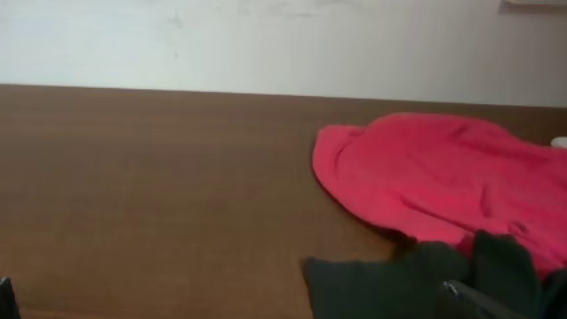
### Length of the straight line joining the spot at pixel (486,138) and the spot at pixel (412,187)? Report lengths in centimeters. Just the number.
15.0

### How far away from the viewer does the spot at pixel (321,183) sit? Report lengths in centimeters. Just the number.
44.1

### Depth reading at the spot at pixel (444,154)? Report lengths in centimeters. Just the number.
50.8

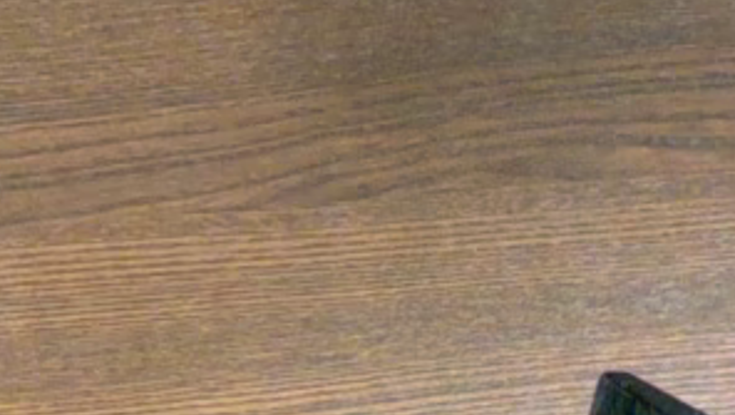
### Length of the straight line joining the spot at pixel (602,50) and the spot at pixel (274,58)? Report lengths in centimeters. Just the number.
11.7

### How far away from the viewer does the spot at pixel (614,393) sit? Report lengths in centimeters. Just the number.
9.9

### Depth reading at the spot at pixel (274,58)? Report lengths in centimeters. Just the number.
26.5

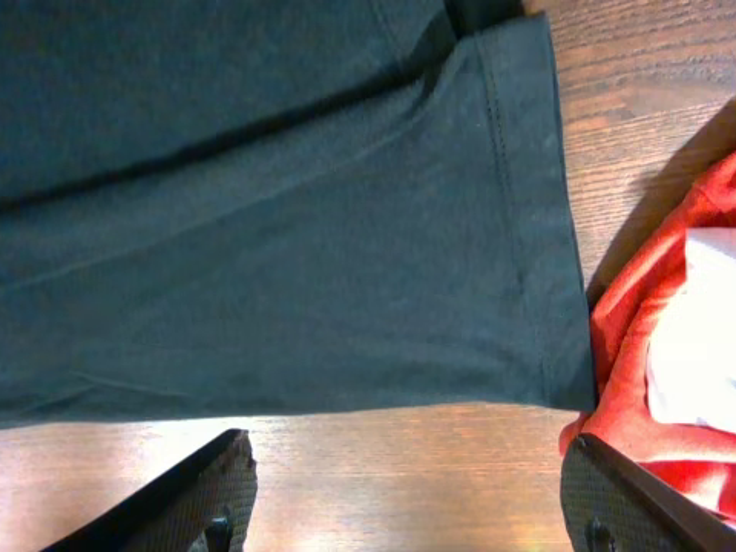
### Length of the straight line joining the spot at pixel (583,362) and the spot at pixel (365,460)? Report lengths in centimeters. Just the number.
14.5

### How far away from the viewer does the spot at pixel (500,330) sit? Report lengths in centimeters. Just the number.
23.0

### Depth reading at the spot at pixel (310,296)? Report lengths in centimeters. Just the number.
25.1

